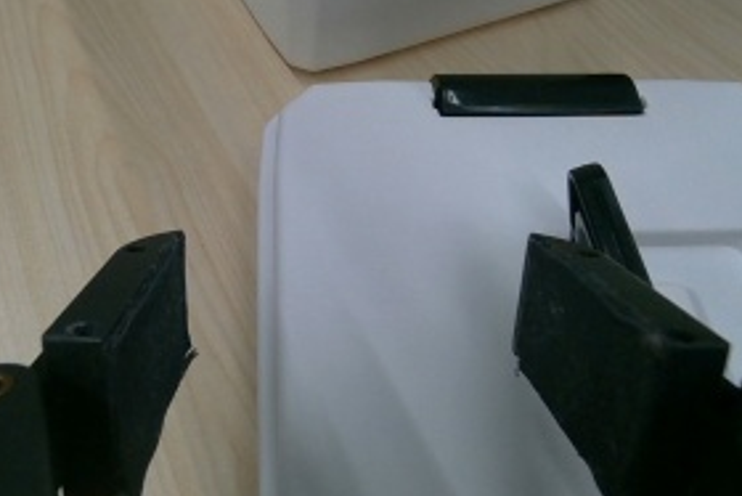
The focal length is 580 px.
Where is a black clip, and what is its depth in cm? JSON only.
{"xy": [536, 94], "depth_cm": 18.1}
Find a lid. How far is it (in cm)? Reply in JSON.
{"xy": [422, 309], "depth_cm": 14.6}
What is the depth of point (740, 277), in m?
0.160
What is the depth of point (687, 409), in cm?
6.7
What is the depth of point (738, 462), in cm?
6.1
